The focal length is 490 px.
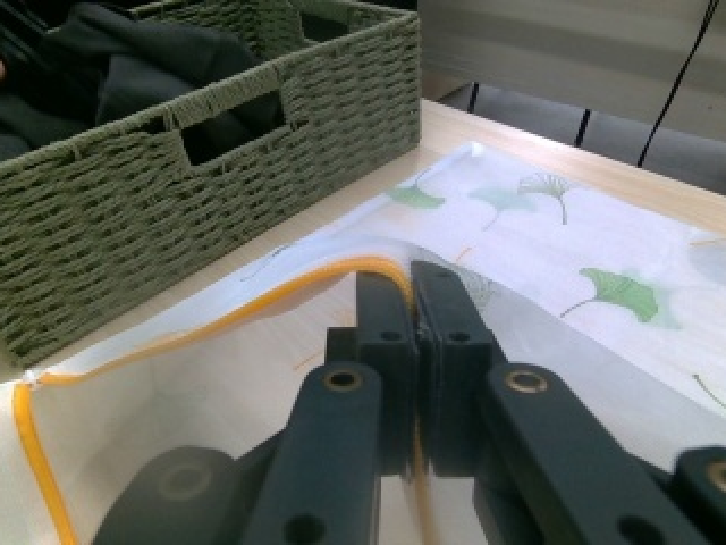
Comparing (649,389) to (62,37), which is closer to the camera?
(649,389)

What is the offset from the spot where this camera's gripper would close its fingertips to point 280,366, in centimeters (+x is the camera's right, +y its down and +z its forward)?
(-5.6, 4.8, 17.5)

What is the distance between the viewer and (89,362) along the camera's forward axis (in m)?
0.30

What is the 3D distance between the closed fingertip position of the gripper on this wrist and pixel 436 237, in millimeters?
265

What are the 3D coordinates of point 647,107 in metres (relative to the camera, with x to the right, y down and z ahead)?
(0.720, -0.416, 1.242)

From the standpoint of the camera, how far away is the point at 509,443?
0.06 metres

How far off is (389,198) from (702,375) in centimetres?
24.9

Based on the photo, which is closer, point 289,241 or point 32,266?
point 32,266

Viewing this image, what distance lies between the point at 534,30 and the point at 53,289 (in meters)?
1.41

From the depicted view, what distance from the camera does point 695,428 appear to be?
0.24 metres

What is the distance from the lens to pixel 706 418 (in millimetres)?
244

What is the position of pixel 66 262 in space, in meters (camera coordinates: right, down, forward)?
(-0.176, -0.006, 0.291)

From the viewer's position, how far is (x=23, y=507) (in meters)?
0.23

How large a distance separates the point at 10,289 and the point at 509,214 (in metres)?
0.34

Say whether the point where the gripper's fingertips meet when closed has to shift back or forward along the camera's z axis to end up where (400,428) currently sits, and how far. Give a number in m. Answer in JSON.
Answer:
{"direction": "back", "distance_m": 0.032}

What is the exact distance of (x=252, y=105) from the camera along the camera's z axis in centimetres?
35.6

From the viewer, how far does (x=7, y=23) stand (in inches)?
12.96

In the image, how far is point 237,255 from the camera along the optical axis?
1.219 ft

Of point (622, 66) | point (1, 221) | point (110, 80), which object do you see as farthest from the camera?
point (622, 66)

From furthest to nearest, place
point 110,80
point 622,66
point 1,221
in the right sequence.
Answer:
point 622,66
point 110,80
point 1,221

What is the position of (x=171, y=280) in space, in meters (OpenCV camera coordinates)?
(-0.135, 0.006, 0.347)

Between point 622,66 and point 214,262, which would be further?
point 622,66

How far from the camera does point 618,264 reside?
1.101 ft

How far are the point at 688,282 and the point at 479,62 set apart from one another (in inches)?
54.12

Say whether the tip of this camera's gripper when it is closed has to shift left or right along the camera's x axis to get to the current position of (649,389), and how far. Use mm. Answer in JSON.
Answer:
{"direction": "right", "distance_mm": 143}

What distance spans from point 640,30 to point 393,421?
1.41 m

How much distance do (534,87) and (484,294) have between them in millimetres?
1305
